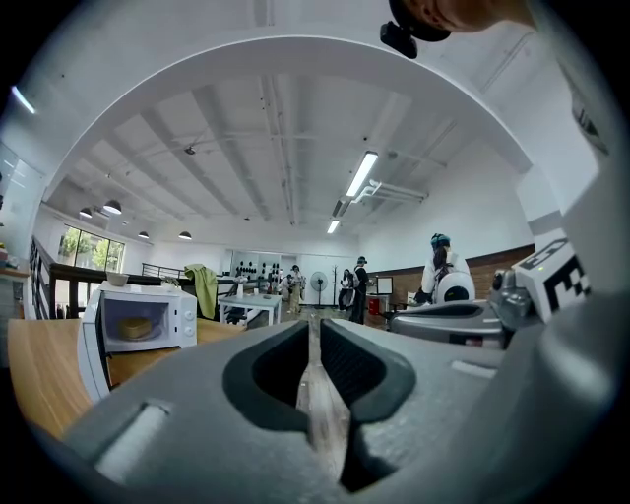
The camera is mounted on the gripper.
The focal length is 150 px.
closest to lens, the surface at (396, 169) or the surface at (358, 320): the surface at (396, 169)
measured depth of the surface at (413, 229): 303 centimeters
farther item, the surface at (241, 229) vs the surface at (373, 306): the surface at (241, 229)
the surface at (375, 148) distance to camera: 190 centimeters
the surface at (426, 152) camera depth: 192 centimeters
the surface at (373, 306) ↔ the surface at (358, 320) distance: 148 centimeters
